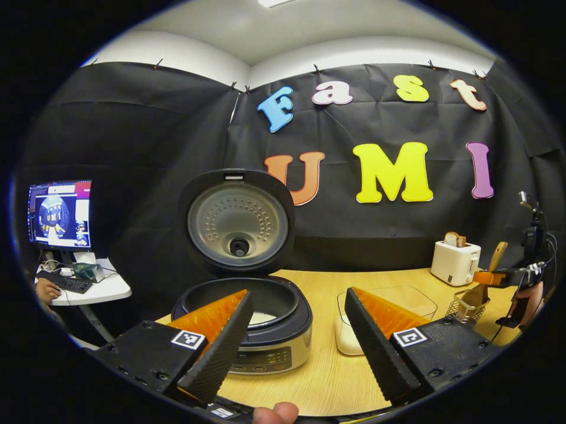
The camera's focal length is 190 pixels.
- range to the surface at (375,138): 65.6 cm
- sensor-to-surface at (143,234) distance: 72.8 cm
- depth reading for the surface at (208,271): 35.6 cm
- Distance (the surface at (375,138), the surface at (456,219)): 50.8 cm
- viewer distance to the surface at (382,174): 64.9 cm
- depth at the surface at (425,154): 54.5 cm
- the surface at (168,103) range from camera: 68.1 cm
- depth at the surface at (456,219): 49.3 cm
